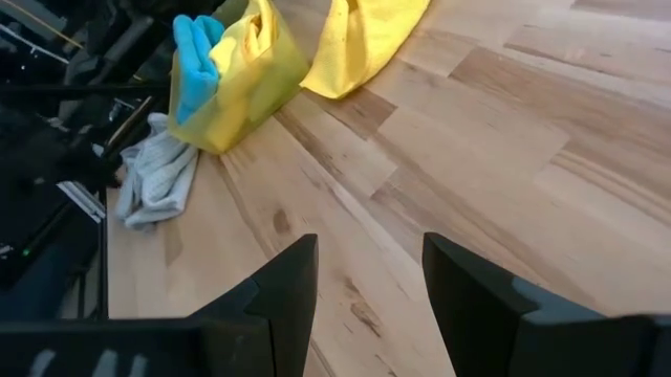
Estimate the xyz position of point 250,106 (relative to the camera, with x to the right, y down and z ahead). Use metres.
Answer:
(-0.107, -0.101, 0.407)

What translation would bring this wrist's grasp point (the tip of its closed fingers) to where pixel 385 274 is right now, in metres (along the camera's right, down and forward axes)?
(0.022, 0.042, 0.132)

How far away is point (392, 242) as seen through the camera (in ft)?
0.822

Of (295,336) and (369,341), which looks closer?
(295,336)

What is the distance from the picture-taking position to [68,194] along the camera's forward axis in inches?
22.82

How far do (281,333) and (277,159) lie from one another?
32.8 centimetres

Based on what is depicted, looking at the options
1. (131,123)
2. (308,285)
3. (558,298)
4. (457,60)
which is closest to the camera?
(558,298)

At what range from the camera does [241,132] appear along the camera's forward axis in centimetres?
42.9

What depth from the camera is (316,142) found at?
35.7 cm

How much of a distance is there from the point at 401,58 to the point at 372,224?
185 millimetres

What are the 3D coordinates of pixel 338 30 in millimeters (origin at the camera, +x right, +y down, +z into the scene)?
(-1, -169, 360)

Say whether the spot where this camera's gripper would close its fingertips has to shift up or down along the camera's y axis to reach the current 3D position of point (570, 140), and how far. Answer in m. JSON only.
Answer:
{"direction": "up", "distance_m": 0.050}

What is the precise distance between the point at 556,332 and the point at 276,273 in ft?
0.174

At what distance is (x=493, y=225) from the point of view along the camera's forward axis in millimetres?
217

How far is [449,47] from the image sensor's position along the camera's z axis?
1.039 feet

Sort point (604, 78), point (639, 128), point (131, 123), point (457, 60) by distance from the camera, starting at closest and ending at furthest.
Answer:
point (639, 128), point (604, 78), point (457, 60), point (131, 123)

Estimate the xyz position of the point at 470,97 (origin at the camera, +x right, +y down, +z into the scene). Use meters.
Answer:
(0.107, -0.075, 0.276)

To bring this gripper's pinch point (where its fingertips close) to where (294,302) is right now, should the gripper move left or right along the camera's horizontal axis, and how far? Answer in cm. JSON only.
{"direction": "left", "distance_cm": 2.0}

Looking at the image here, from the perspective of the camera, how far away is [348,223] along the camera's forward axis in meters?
0.282

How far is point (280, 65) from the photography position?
39.1 cm

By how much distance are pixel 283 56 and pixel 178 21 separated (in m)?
0.181

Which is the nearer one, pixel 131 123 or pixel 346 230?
pixel 346 230

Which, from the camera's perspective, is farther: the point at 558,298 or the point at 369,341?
the point at 369,341

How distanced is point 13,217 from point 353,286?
0.709m

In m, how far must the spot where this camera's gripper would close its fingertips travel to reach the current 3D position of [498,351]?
0.051

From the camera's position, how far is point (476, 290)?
0.235 feet

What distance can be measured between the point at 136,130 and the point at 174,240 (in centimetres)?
34.8
